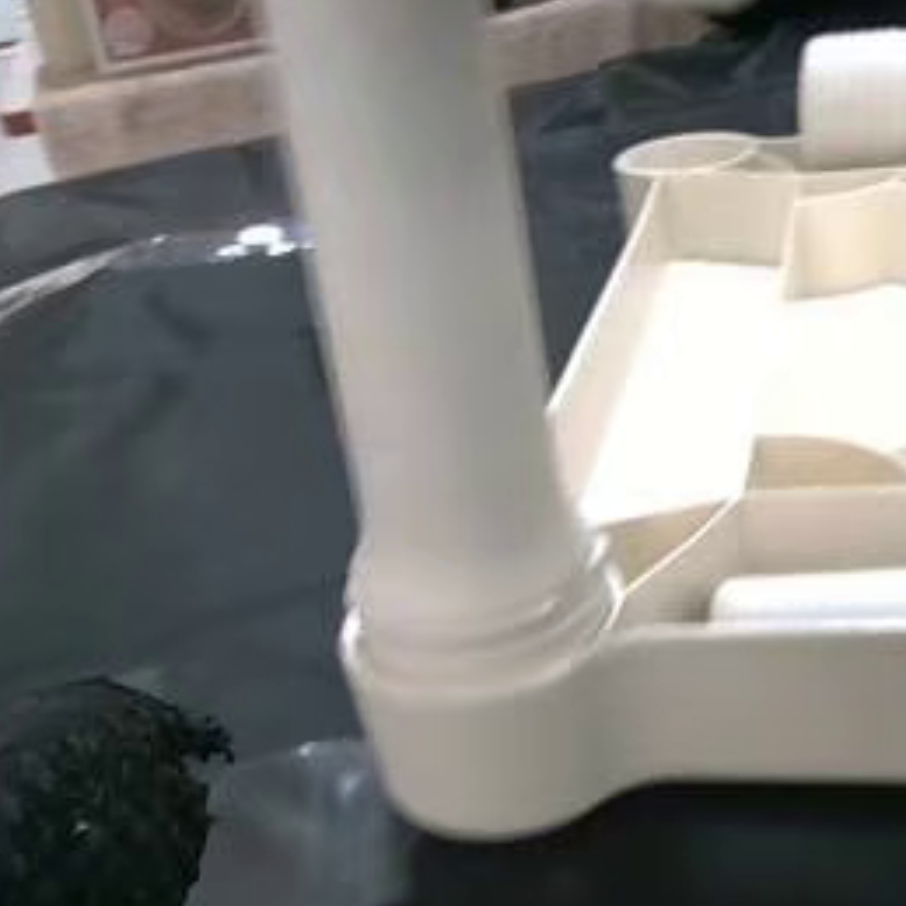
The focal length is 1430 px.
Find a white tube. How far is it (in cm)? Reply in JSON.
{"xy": [470, 564], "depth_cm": 25.4}
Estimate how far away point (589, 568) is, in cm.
26.6
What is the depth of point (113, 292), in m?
0.609
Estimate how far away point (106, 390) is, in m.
0.518
